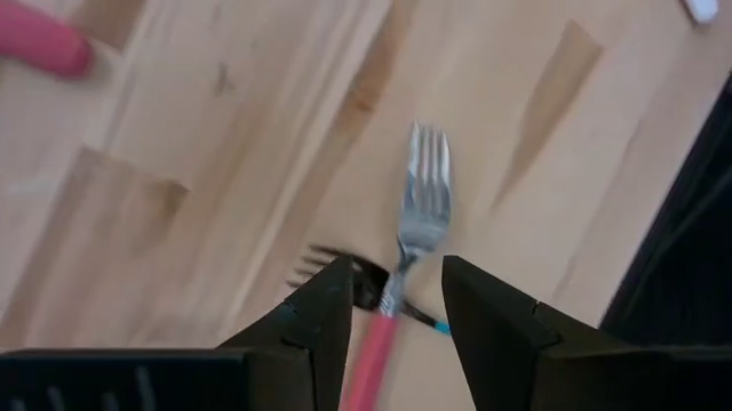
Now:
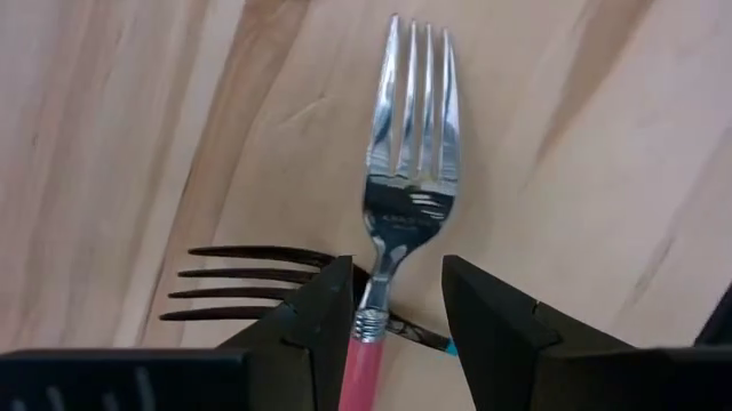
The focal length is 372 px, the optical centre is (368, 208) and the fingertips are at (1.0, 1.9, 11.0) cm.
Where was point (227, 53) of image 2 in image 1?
[322, 138]
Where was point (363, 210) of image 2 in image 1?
[394, 229]
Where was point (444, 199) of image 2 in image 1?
[442, 226]
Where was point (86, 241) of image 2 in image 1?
[223, 247]
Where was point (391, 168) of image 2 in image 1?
[414, 207]
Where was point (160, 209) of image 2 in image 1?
[271, 226]
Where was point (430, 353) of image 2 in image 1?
[426, 329]
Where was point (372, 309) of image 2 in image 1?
[392, 295]
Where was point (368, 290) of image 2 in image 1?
[391, 281]
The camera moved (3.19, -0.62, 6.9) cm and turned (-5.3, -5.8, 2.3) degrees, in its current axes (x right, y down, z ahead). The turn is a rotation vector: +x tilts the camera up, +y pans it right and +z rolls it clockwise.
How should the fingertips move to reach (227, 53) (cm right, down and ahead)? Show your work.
Match in image 1: (322, 138)
Lens distortion: small
Corrected for the turn = (322, 138) rotated by (5.3, 5.8, -2.3) degrees = (356, 104)
Shift in x = 356 - 227 = 129 px
Pixels from centre = 356 - 368 = -12 px
Depth = (focal length * move right - pixels from centre * move ahead) / shift = (372 * 3.19 - (-12) * 6.9) / 129 = (1186.68 - (-82.8)) / 129 = 1269.48 / 129 = 9.8 cm
Right of the camera = (x - centre x) * depth / focal length = (227 - 368) * 9.8 / 372 = -3.7 cm
Down from the camera = (y - centre y) * depth / focal length = (53 - 208) * 9.8 / 372 = -4.1 cm
Offset = (right, down, depth) - fingertips = (-3.7, -4.1, 9.8) - (1.0, 1.9, 11.0) = (-4.7, -6.0, -1.2) cm
Between the fingers? no
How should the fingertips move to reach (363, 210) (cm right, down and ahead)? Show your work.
Match in image 1: (394, 229)
Lens distortion: small
Corrected for the turn = (394, 229) rotated by (5.3, 5.8, -2.3) degrees = (432, 193)
Shift in x = 432 - 363 = 69 px
Pixels from centre = 432 - 368 = 64 px
Depth = (focal length * move right - pixels from centre * move ahead) / shift = (372 * 3.19 - 64 * 6.9) / 69 = (1186.68 - 441.6) / 69 = 745.08 / 69 = 10.8 cm
Right of the camera = (x - centre x) * depth / focal length = (363 - 368) * 10.8 / 372 = -0.1 cm
Down from the camera = (y - centre y) * depth / focal length = (210 - 208) * 10.8 / 372 = 0.1 cm
Offset = (right, down, depth) - fingertips = (-0.1, 0.1, 10.8) - (1.0, 1.9, 11.0) = (-1.1, -1.8, -0.2) cm
Between the fingers? maybe
